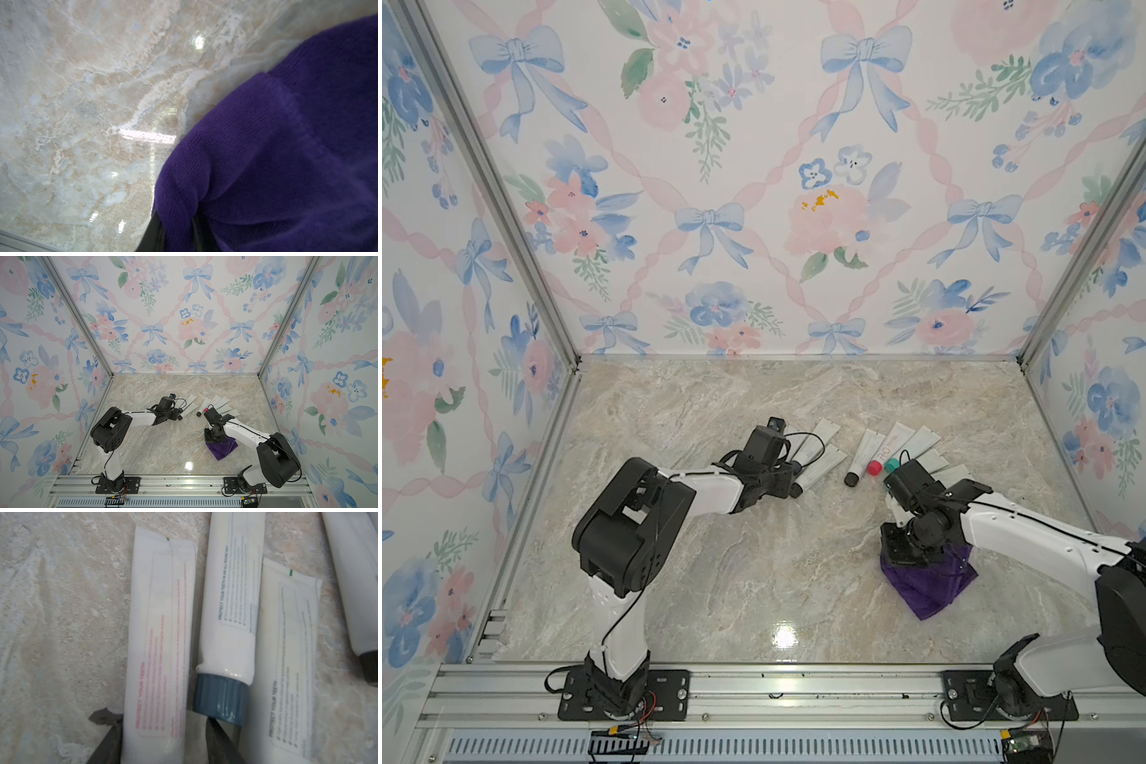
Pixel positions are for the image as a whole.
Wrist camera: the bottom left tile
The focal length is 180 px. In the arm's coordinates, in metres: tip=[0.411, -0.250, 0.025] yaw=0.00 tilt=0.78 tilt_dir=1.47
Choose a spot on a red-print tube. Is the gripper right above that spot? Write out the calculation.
Red-print tube: at (158, 640)
Going straight down, the gripper lands at: (168, 720)
Offset right in the image ≈ -0.006 m
Offset up in the image ≈ 0.038 m
Image right, in the arm's axes = (cos(yaw), sin(yaw)) = (cos(0.00), sin(0.00)) = (1.000, 0.000)
Image up, in the arm's axes = (-sin(yaw), cos(yaw)) = (0.000, 1.000)
Move = offset right * image right + offset up * image up = -0.006 * (1.000, 0.000) + 0.038 * (0.000, 1.000) = (-0.006, 0.038) m
New position = tip + move = (0.411, -0.250) + (-0.006, 0.038) = (0.405, -0.212) m
Length of the move = sqrt((-0.006)^2 + 0.038^2) = 0.038 m
Lined up (within 0.02 m)? 0.038 >= 0.02, so no
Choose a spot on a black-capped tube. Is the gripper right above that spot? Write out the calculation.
Black-capped tube: at (375, 587)
Going straight down, the gripper lands at: (168, 720)
Offset right in the image ≈ 0.149 m
Offset up in the image ≈ 0.078 m
Image right, in the arm's axes = (cos(yaw), sin(yaw)) = (cos(0.00), sin(0.00)) = (1.000, 0.000)
Image up, in the arm's axes = (-sin(yaw), cos(yaw)) = (0.000, 1.000)
Move = offset right * image right + offset up * image up = 0.149 * (1.000, 0.000) + 0.078 * (0.000, 1.000) = (0.149, 0.078) m
New position = tip + move = (0.411, -0.250) + (0.149, 0.078) = (0.560, -0.172) m
Length of the move = sqrt(0.149^2 + 0.078^2) = 0.168 m
Lined up (within 0.02 m)? 0.168 >= 0.02, so no
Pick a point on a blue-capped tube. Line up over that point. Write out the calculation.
Blue-capped tube: at (228, 595)
Going straight down, the gripper lands at: (168, 720)
Offset right in the image ≈ 0.037 m
Offset up in the image ≈ 0.066 m
Image right, in the arm's axes = (cos(yaw), sin(yaw)) = (cos(0.00), sin(0.00)) = (1.000, 0.000)
Image up, in the arm's axes = (-sin(yaw), cos(yaw)) = (0.000, 1.000)
Move = offset right * image right + offset up * image up = 0.037 * (1.000, 0.000) + 0.066 * (0.000, 1.000) = (0.037, 0.066) m
New position = tip + move = (0.411, -0.250) + (0.037, 0.066) = (0.448, -0.184) m
Length of the move = sqrt(0.037^2 + 0.066^2) = 0.076 m
Lined up before the move (within 0.02 m)? 0.076 >= 0.02, so no
